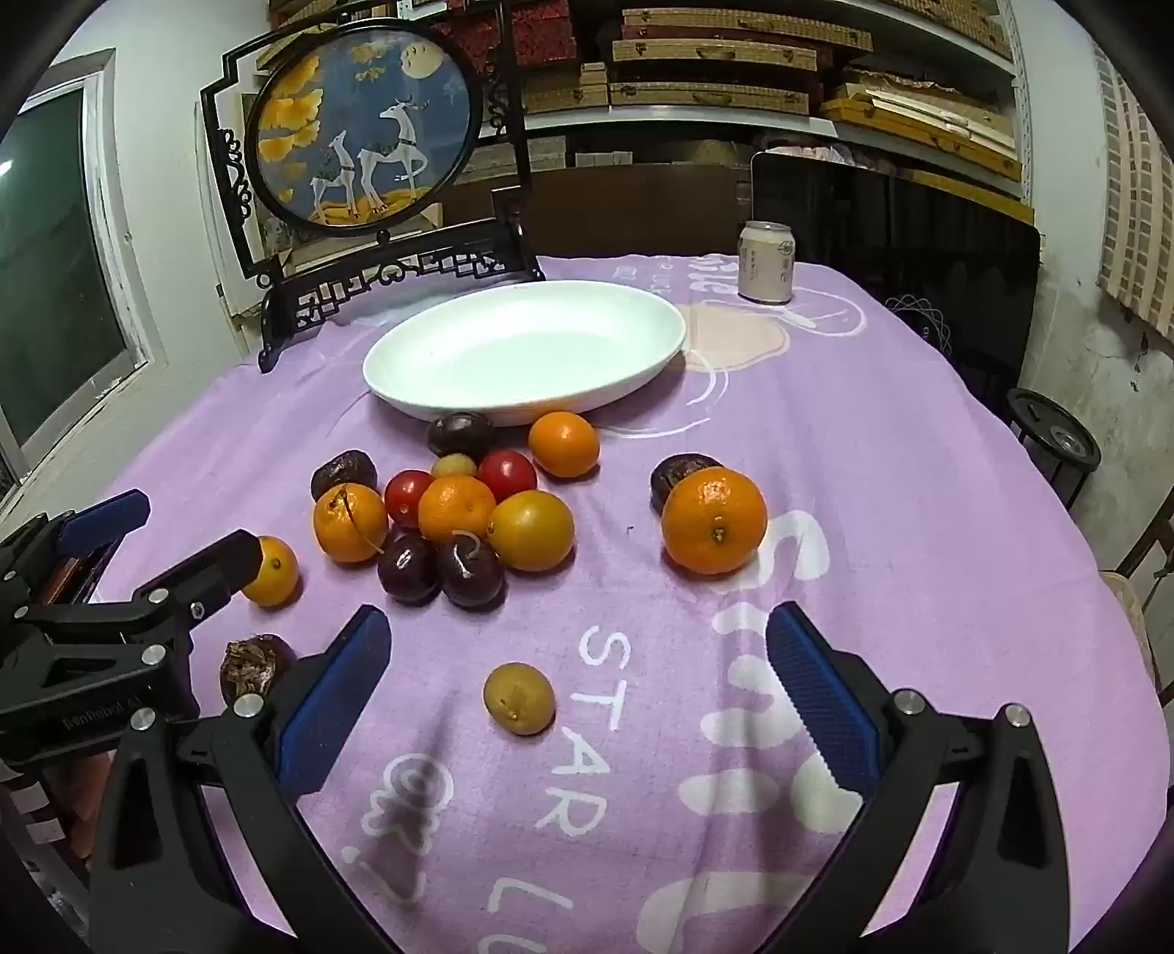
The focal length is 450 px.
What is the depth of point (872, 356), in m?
0.326
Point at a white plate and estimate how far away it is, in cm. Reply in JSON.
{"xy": [511, 352], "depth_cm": 37.4}
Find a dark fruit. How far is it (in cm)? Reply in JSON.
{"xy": [670, 468], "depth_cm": 22.0}
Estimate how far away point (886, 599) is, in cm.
15.9
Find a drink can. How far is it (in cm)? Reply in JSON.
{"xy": [764, 243], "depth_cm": 41.0}
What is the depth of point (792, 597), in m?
0.169
